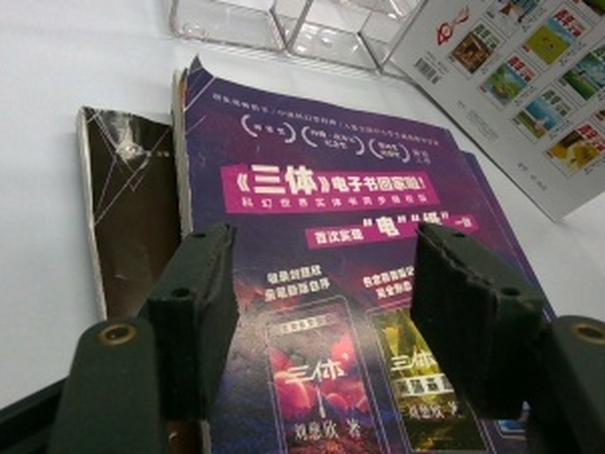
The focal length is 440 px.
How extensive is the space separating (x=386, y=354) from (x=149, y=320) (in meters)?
0.127

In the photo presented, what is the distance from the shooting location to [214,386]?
0.264ft

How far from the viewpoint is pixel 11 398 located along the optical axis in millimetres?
130

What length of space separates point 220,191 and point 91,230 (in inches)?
2.06

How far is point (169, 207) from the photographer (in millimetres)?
189

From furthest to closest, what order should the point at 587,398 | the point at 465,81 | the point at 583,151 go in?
the point at 465,81
the point at 583,151
the point at 587,398

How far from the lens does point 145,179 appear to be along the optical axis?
19.1 centimetres

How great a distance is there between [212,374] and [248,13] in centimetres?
29.5

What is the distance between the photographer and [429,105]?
0.350 m

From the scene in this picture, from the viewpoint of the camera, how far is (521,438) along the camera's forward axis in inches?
7.08

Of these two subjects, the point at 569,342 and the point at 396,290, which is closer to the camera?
the point at 569,342

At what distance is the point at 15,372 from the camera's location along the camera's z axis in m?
0.134

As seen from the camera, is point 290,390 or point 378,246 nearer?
point 290,390

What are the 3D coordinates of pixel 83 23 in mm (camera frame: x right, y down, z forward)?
(-122, -113, 236)

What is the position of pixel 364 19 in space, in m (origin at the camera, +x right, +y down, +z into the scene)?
(0.054, -0.183, 0.384)

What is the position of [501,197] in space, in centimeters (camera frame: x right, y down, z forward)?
(14.3, -2.1, 31.8)

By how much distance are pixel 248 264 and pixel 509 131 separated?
246 millimetres

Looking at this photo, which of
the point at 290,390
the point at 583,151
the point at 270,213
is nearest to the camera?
the point at 290,390

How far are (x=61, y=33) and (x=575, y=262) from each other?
1.173 feet

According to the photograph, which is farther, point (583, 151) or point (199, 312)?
point (583, 151)

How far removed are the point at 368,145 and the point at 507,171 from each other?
0.148 metres

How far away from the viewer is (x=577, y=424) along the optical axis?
0.054 meters

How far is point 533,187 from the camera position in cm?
33.0
